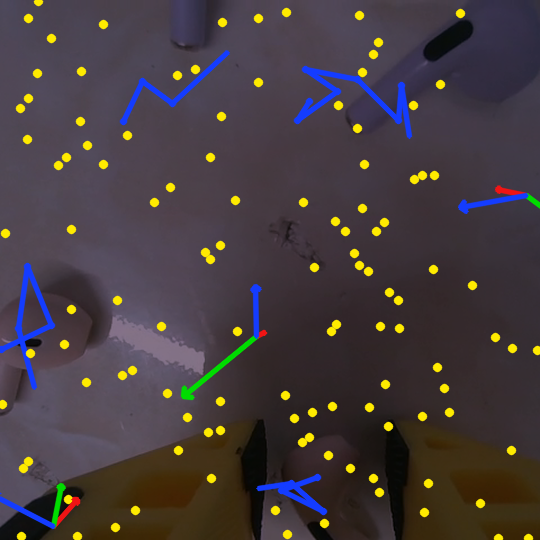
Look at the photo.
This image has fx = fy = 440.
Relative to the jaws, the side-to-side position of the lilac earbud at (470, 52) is 2.2 cm to the right.
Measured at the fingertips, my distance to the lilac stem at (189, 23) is 8.4 cm.
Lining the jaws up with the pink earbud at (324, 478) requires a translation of 0.1 cm to the left and 0.4 cm down.
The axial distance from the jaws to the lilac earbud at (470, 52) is 0.6 cm.
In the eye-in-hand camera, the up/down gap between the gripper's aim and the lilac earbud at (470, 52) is 7.4 cm up.
